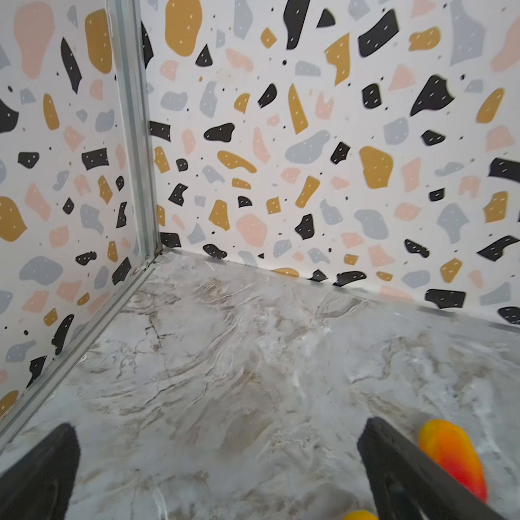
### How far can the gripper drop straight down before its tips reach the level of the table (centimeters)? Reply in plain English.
To bring its tips level with the table, the hand must descend 20.3 centimetres.

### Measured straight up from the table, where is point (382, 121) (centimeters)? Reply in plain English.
Point (382, 121) is 23.5 centimetres above the table.

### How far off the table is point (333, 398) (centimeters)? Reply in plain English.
Relative to the table, the height of point (333, 398) is 0.0 centimetres.

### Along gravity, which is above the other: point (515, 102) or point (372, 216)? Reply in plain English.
The one that's higher is point (515, 102).

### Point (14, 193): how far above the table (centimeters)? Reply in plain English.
Point (14, 193) is 17.2 centimetres above the table.

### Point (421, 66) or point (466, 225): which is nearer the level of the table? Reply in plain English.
Of point (421, 66) and point (466, 225), point (466, 225) is lower.

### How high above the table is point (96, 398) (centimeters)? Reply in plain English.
Measured up from the table, point (96, 398) is at 0.0 centimetres.

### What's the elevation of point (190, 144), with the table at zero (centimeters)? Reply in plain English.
Point (190, 144) is 18.0 centimetres above the table.

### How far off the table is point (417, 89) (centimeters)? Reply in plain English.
Point (417, 89) is 27.1 centimetres above the table.

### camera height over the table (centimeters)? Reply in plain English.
The camera is 29.9 centimetres above the table.

